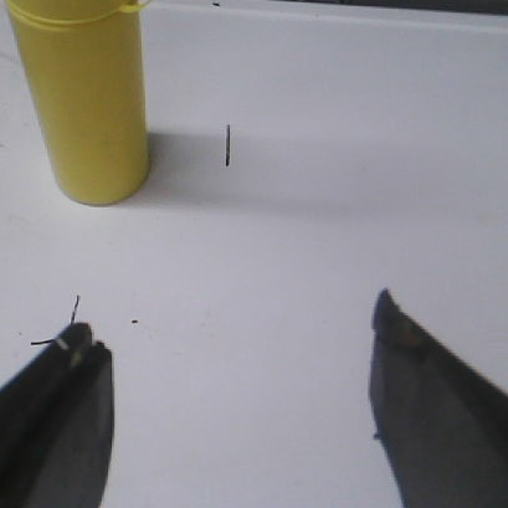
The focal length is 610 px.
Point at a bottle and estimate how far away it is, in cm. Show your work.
Location: (77, 61)
Edges: (25, 68), (141, 41)
Apparent size = sqrt((141 - 25)**2 + (68 - 41)**2) = 119 px
Real size ~ 5.8 cm
Depth = focal length * real size / apparent size = 610 * 5.8 / 119 = 29.7 cm
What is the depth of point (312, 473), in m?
0.30
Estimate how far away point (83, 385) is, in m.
0.10
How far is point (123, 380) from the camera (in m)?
0.33
